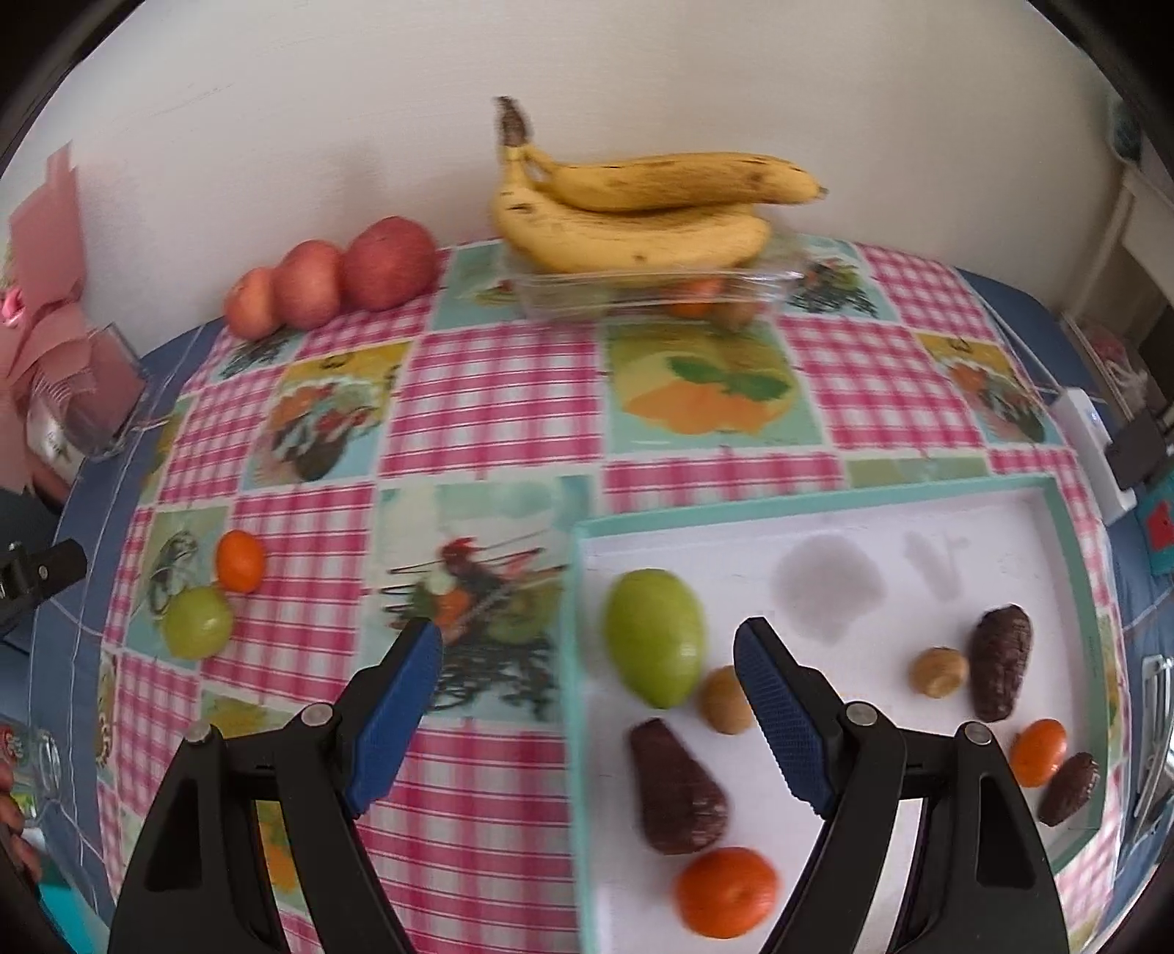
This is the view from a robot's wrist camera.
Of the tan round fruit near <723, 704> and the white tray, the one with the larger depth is the white tray.
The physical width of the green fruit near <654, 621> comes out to 4 centimetres.
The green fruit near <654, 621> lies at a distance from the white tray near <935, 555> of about 16 centimetres.
